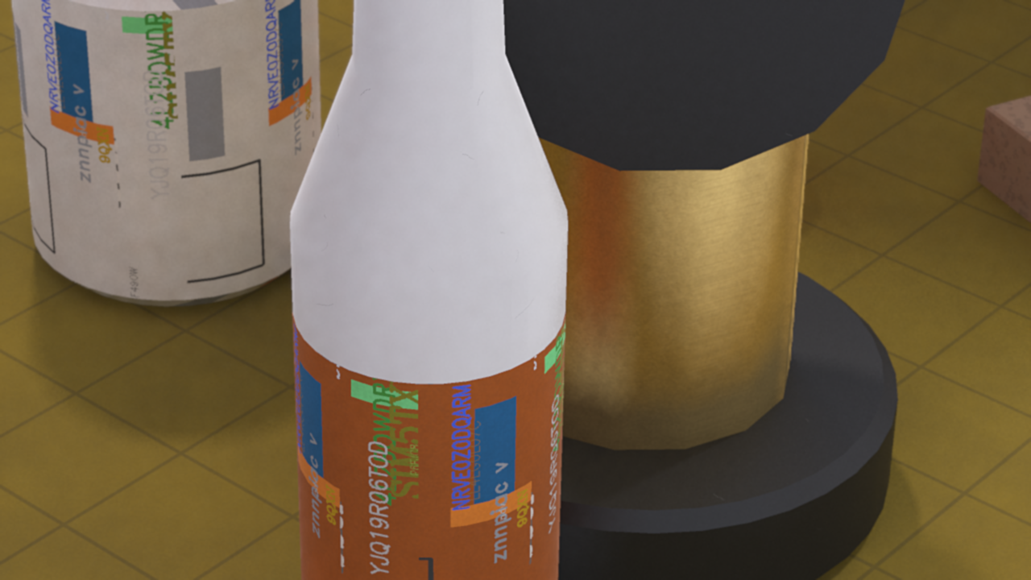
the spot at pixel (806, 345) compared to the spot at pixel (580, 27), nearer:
The spot at pixel (580, 27).
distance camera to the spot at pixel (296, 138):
0.823 meters.
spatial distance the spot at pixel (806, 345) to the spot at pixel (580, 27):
0.159 meters.
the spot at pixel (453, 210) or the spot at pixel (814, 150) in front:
The spot at pixel (453, 210).
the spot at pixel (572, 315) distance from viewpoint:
0.703 meters.
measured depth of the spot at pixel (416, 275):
0.589 meters.
